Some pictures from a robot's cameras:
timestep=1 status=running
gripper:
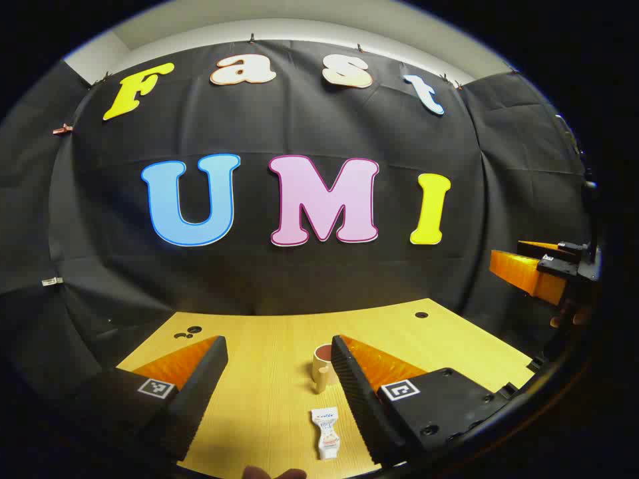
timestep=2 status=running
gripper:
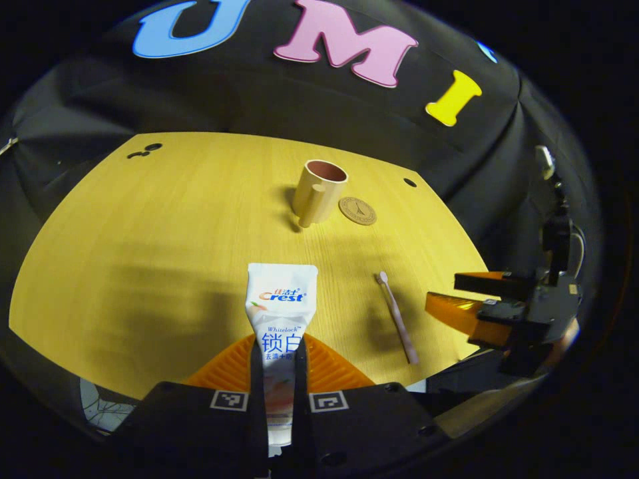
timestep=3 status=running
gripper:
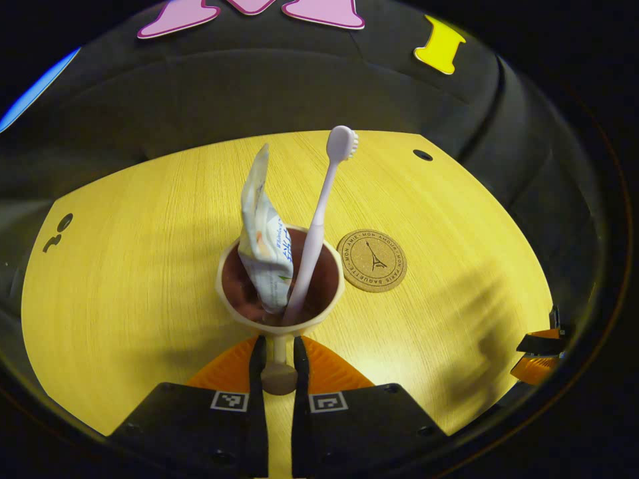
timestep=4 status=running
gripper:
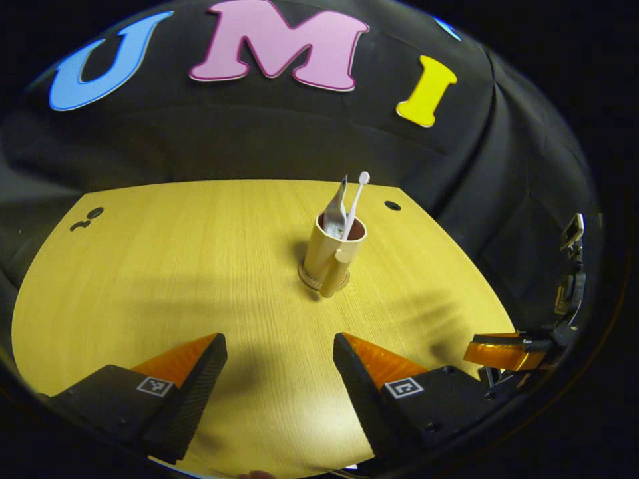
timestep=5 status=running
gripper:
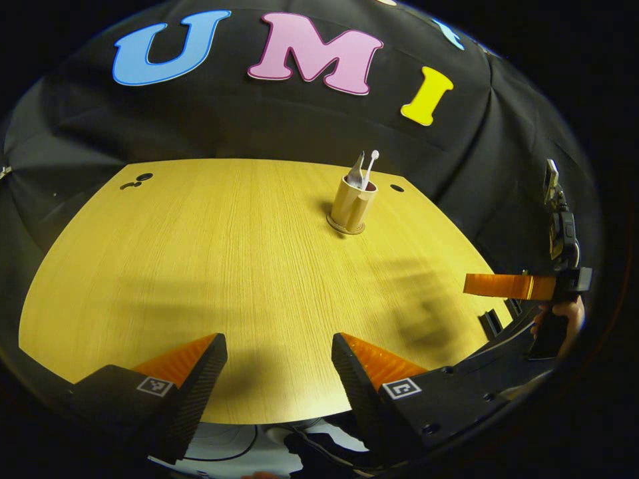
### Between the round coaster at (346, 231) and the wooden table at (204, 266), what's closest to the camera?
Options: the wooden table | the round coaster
the wooden table

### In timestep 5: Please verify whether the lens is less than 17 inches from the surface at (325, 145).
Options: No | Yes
No

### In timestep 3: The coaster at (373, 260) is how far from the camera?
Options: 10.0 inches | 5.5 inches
10.0 inches

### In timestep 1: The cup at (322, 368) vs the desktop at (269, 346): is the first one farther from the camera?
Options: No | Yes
No

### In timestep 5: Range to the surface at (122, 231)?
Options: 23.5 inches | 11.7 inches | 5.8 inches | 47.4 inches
11.7 inches

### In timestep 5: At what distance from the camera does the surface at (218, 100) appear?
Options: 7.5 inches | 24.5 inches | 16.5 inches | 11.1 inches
16.5 inches

